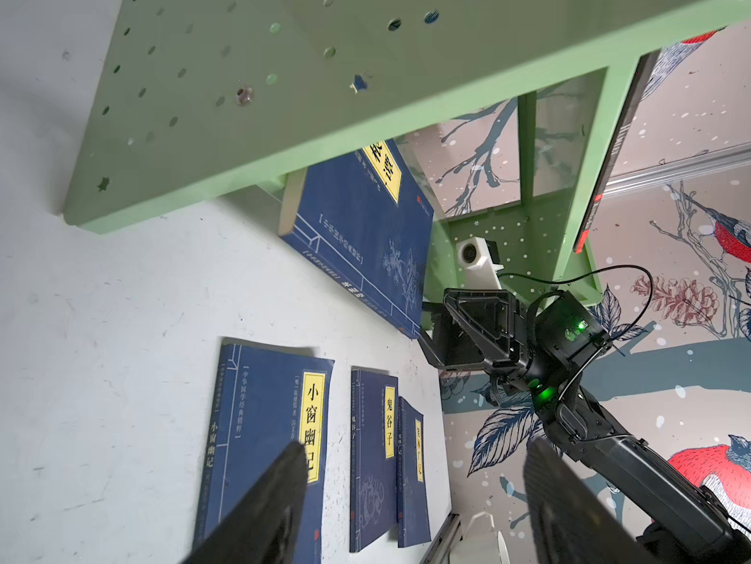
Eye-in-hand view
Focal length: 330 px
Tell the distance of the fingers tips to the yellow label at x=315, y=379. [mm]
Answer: 263
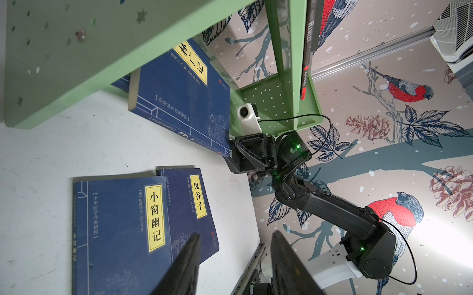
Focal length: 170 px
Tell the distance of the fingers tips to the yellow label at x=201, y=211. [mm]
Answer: 310
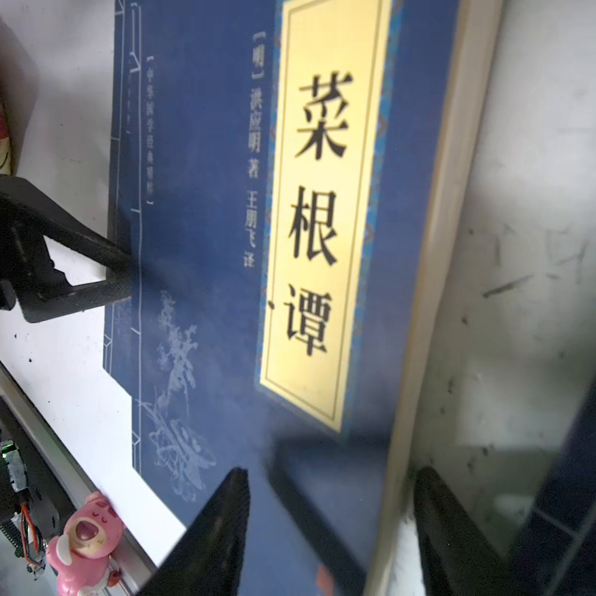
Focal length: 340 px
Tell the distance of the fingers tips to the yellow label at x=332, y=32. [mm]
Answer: 109
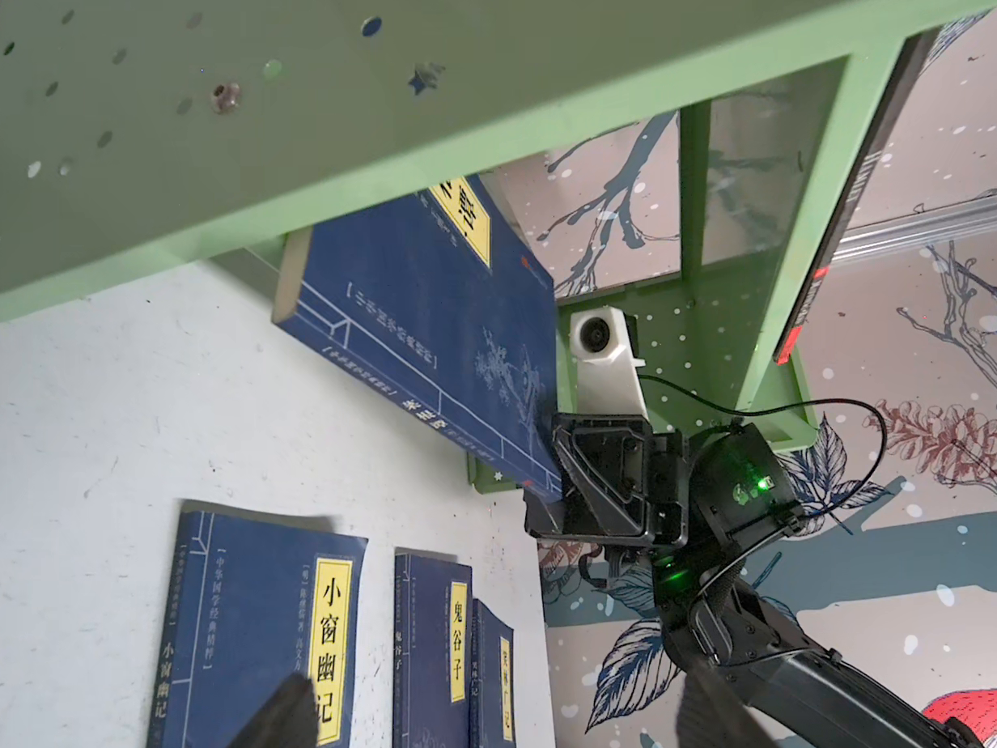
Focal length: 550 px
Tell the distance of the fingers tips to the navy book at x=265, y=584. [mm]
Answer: 226
